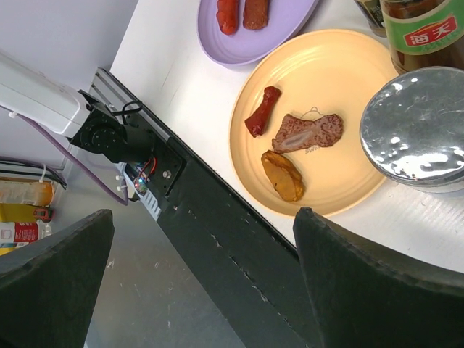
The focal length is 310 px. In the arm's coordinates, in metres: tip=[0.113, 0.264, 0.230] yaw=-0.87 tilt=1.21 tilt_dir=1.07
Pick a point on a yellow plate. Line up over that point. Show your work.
Yellow plate: at (330, 68)
Where the gripper would land: (361, 222)
Offset right in the image ≈ -0.014 m
Offset up in the image ≈ 0.163 m
Image right, in the arm's axes = (cos(yaw), sin(yaw)) = (cos(-0.87), sin(-0.87)) = (0.645, -0.764)
Image up, in the arm's axes = (-sin(yaw), cos(yaw)) = (0.764, 0.645)
Move = offset right × image right + offset up × image up = -0.014 × (0.645, -0.764) + 0.163 × (0.764, 0.645) = (0.116, 0.116) m
Goal = tip + move = (0.113, 0.264) + (0.116, 0.116) = (0.229, 0.380) m
Length of the move = √(0.116² + 0.116²) = 0.164 m
Lined up before the move (within 0.02 m)? 0.164 ≥ 0.02, so no
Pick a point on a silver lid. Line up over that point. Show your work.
Silver lid: at (433, 119)
Where the gripper would land: (361, 222)
Offset right in the image ≈ 0.085 m
Offset up in the image ≈ 0.043 m
Image right, in the arm's axes = (cos(yaw), sin(yaw)) = (cos(-0.87), sin(-0.87)) = (0.645, -0.764)
Image up, in the arm's axes = (-sin(yaw), cos(yaw)) = (0.764, 0.645)
Move = offset right × image right + offset up × image up = 0.085 × (0.645, -0.764) + 0.043 × (0.764, 0.645) = (0.088, -0.037) m
Goal = tip + move = (0.113, 0.264) + (0.088, -0.037) = (0.201, 0.227) m
Length of the move = √(0.088² + (-0.037)²) = 0.095 m
Lined up before the move (within 0.02 m)? 0.095 ≥ 0.02, so no
